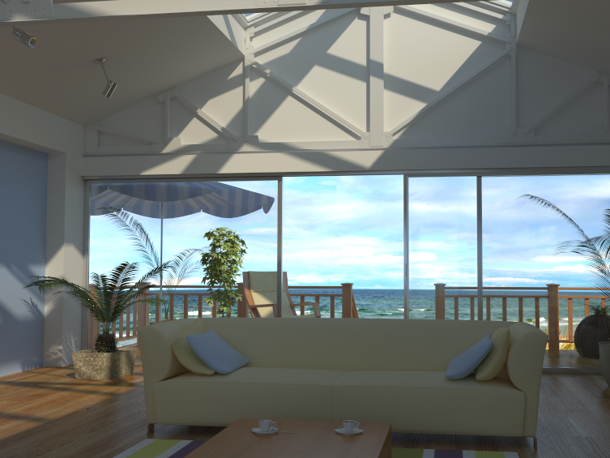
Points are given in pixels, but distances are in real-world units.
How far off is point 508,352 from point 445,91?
3.84 m

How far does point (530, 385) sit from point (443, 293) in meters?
3.17

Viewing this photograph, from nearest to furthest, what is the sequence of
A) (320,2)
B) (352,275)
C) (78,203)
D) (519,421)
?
(320,2)
(519,421)
(78,203)
(352,275)

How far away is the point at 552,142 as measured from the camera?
6953mm

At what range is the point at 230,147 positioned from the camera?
7607 mm

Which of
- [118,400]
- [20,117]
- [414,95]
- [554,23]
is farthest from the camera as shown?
[414,95]

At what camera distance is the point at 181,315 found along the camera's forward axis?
769 centimetres

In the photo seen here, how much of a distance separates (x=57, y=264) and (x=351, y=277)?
722 cm

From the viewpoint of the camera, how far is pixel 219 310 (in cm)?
697

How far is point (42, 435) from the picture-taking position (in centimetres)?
437

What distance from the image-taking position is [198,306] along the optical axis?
7.66 metres

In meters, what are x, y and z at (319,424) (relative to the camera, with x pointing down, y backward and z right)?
(0.99, -3.62, 0.07)

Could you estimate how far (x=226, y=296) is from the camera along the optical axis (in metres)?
6.91

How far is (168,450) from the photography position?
394 centimetres

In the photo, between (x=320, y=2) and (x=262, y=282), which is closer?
(x=320, y=2)

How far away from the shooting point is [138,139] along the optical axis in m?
7.88

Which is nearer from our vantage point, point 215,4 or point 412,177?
point 215,4

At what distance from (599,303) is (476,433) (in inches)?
135

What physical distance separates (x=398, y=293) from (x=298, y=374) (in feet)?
31.4

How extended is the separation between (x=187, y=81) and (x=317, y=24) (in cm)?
151

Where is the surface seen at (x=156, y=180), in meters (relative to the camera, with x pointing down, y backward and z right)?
(-0.52, -7.81, -1.59)

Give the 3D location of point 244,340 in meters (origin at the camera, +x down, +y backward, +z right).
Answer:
(0.76, -4.93, -0.41)

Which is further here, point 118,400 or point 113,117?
point 113,117
